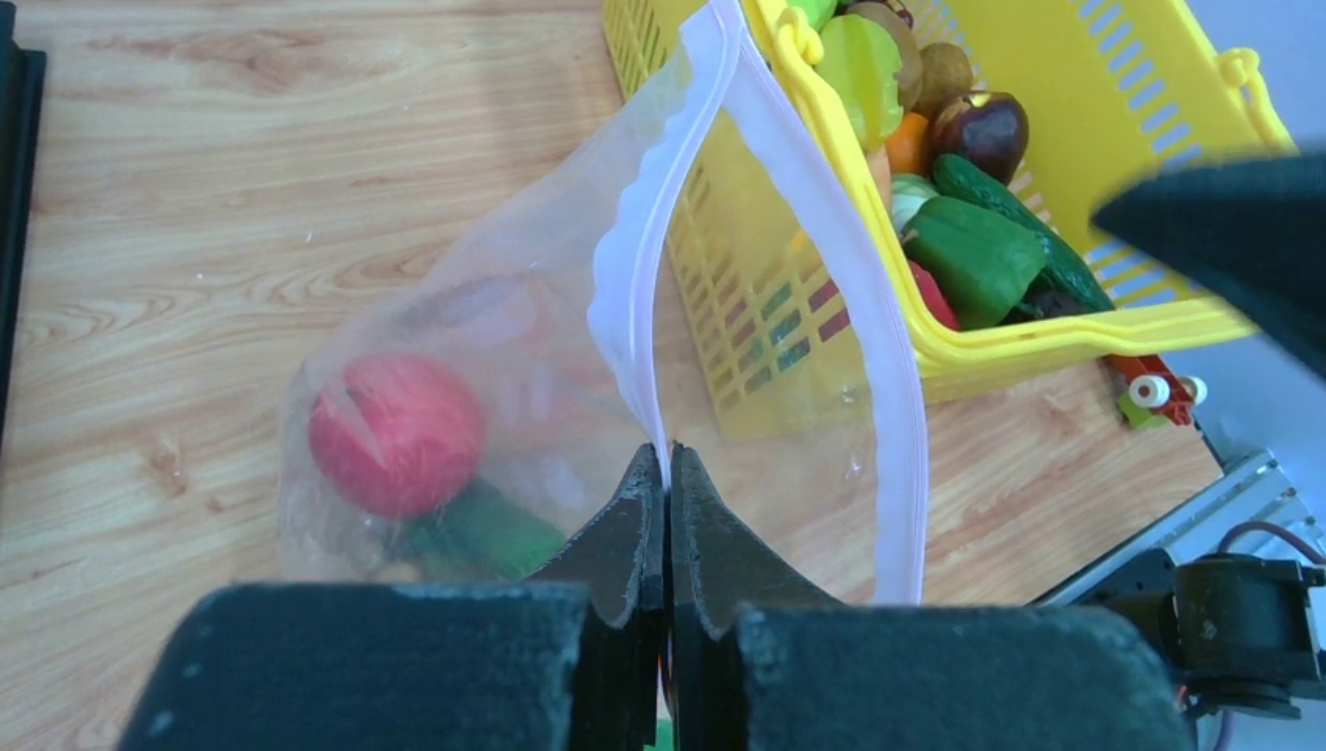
The round red toy fruit located at (397, 415) less wide than 10 centimeters? True or false?
True
What's farther from the viewpoint: the yellow basket or the round red toy fruit located at (397, 415)? Reply in plain English.
In terms of distance to the camera, between the yellow basket and the round red toy fruit located at (397, 415) the larger belongs to the yellow basket.
